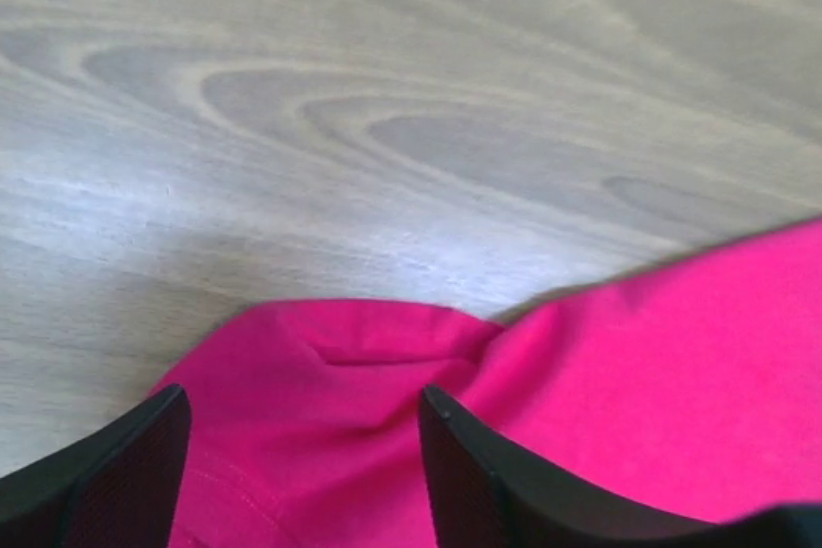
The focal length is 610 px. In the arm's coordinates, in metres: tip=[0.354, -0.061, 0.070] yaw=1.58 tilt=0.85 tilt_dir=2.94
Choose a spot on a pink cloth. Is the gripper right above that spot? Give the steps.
Pink cloth: at (668, 384)
Going straight down, the gripper lands at: (271, 363)
Gap right in the image ≈ 0.157 m
Gap up in the image ≈ -0.014 m
Image right, in the arm's axes = (cos(yaw), sin(yaw)) = (cos(1.58), sin(1.58)) = (-0.009, 1.000)
Image up, in the arm's axes = (-sin(yaw), cos(yaw)) = (-1.000, -0.009)
Move = gap right × image right + gap up × image up = 0.157 × (-0.009, 1.000) + (-0.014) × (-1.000, -0.009) = (0.013, 0.157) m
Target = tip + move = (0.354, -0.061) + (0.013, 0.157) = (0.367, 0.096) m
Length of the move = √(0.013² + 0.157²) = 0.158 m
Lined up (within 0.02 m)? 0.158 ≥ 0.02, so no
